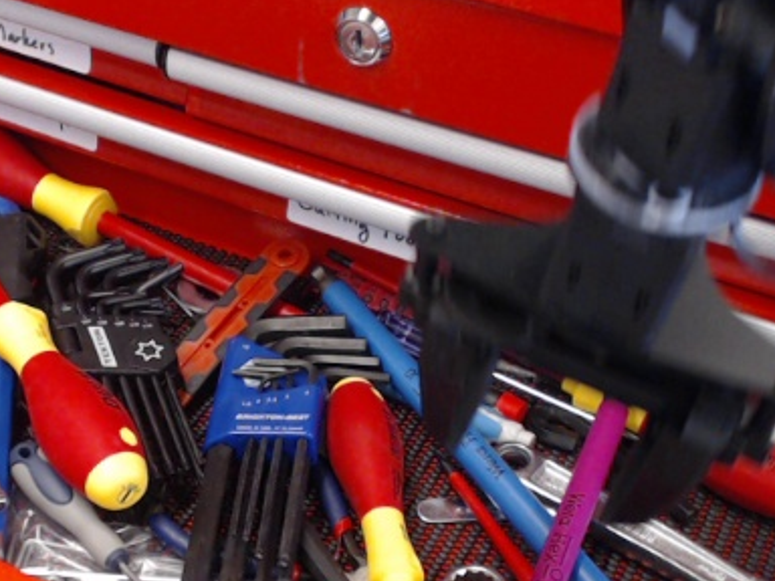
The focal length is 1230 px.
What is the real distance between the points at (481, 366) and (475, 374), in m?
0.006
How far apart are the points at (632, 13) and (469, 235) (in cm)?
7.4
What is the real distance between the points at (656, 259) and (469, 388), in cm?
8.0
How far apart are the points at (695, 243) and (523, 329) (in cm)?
6.7
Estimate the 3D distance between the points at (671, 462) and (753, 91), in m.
0.105
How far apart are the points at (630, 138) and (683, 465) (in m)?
0.090
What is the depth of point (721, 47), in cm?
23.2
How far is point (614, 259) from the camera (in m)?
0.273
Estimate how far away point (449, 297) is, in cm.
31.6
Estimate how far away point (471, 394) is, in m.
0.350
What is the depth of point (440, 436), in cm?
34.6
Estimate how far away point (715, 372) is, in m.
0.288
